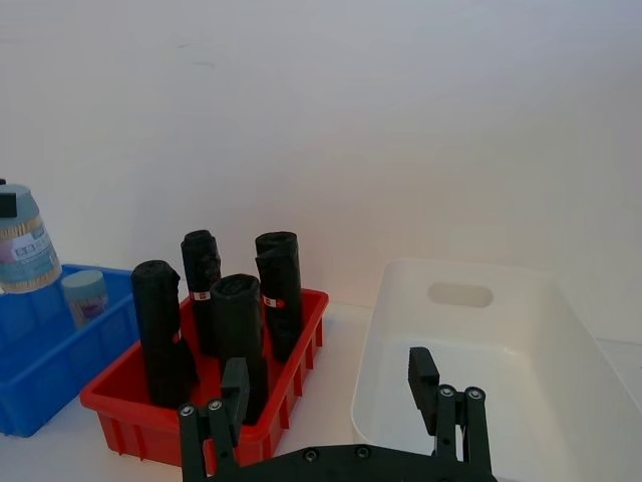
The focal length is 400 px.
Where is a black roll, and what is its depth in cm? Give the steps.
Location: (171, 369)
Edges: (141, 338), (180, 331)
Apparent size = sqrt((180 - 141)^2 + (338 - 331)^2) = 40 px
Real size: about 3.6 cm
Distance from the camera = focal length * real size / apparent size = 400 * 3.6 / 40 = 36.0 cm
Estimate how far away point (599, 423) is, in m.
0.314
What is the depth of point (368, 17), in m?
0.464
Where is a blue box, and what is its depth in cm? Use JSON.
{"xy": [50, 358], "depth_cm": 39.7}
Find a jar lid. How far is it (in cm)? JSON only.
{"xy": [83, 285], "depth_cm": 51.1}
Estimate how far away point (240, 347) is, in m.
0.345
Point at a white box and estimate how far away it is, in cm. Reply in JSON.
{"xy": [500, 328], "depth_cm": 49.1}
